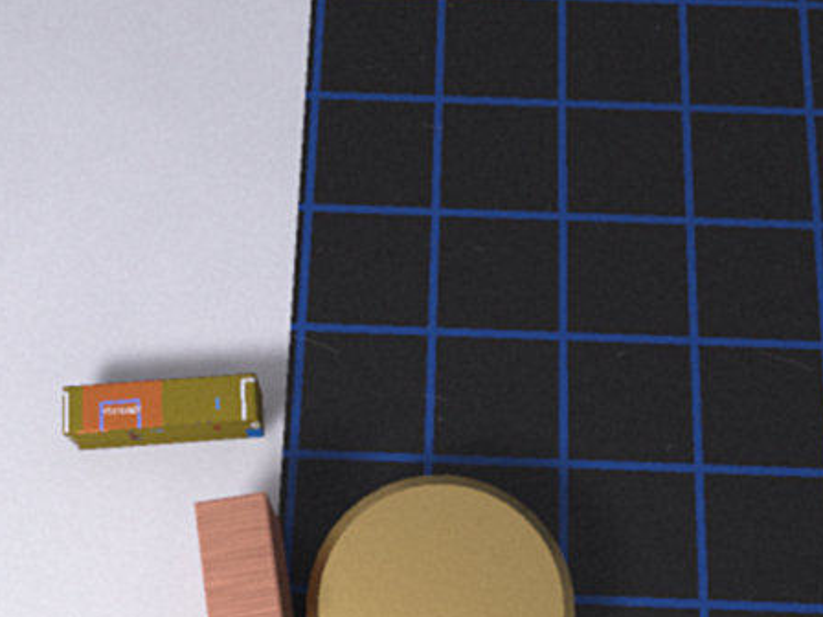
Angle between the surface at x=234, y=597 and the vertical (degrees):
90°
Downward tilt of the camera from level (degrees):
69°
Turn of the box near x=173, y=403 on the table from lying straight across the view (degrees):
5°
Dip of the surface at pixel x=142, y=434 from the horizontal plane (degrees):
89°
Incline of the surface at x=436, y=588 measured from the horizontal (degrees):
0°
